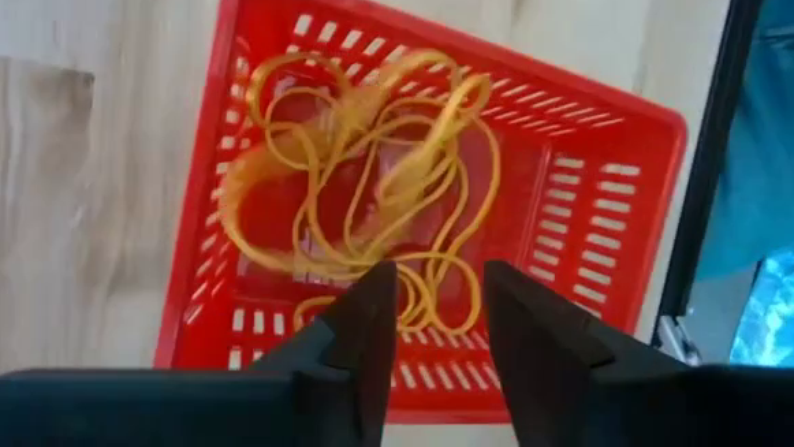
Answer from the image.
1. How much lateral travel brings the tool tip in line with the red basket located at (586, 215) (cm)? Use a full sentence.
Laterally, the red basket located at (586, 215) lies away from the gripper tips by 6.4 cm right.
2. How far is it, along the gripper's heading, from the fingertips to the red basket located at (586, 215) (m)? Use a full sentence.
The forward distance from the fingertips along the approach axis to the red basket located at (586, 215) is 0.073 m.
